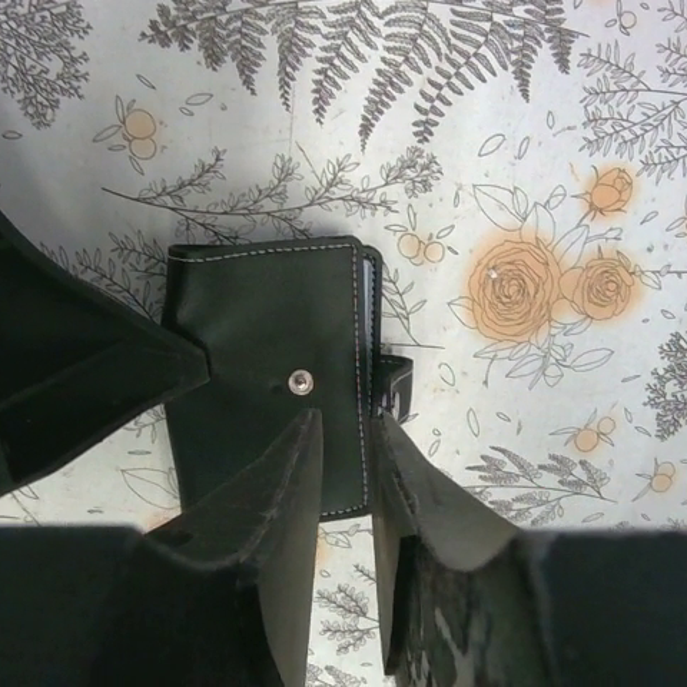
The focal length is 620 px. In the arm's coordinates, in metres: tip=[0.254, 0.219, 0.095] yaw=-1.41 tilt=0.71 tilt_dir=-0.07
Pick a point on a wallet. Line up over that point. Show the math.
Wallet: at (272, 304)
Spot straight below the gripper: (305, 362)
Offset right in the image ≈ -0.012 m
Offset up in the image ≈ 0.022 m
Image right, in the arm's axes = (cos(yaw), sin(yaw)) = (cos(-1.41), sin(-1.41)) = (0.160, -0.987)
Image up, in the arm's axes = (-sin(yaw), cos(yaw)) = (0.987, 0.160)
Move = offset right × image right + offset up × image up = -0.012 × (0.160, -0.987) + 0.022 × (0.987, 0.160) = (0.020, 0.015) m
Goal = tip + move = (0.254, 0.219) + (0.020, 0.015) = (0.274, 0.234) m
Length of the move = √(0.020² + 0.015²) = 0.025 m
Lined up to begin with (within 0.02 m)? 0.025 ≥ 0.02, so no
